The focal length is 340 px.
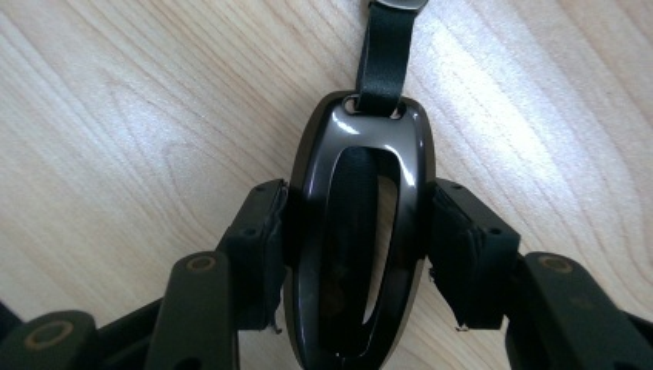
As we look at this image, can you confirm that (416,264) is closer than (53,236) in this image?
Yes

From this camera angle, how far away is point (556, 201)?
0.370ft

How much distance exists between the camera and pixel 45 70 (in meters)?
0.113

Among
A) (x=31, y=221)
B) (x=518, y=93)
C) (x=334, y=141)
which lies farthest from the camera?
(x=31, y=221)

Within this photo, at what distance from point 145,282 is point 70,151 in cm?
5.6

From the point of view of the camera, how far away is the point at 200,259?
0.222 ft

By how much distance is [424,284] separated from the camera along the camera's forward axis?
0.123m

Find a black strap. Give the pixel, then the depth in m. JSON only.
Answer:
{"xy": [385, 47], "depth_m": 0.079}

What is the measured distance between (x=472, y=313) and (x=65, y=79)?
5.62 inches

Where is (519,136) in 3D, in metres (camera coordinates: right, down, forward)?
(0.063, -0.016, 0.109)

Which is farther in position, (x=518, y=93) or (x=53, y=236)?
(x=53, y=236)

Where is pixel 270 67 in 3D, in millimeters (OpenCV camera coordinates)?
(-18, -38, 109)

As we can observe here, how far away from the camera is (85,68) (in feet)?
0.369

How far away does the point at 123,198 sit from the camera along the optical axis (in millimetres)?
122

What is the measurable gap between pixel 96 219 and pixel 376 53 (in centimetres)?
11.7

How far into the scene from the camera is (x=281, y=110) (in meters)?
0.112

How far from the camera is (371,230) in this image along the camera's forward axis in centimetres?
8.9

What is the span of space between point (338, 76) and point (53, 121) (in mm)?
101

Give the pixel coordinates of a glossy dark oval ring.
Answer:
(358, 232)
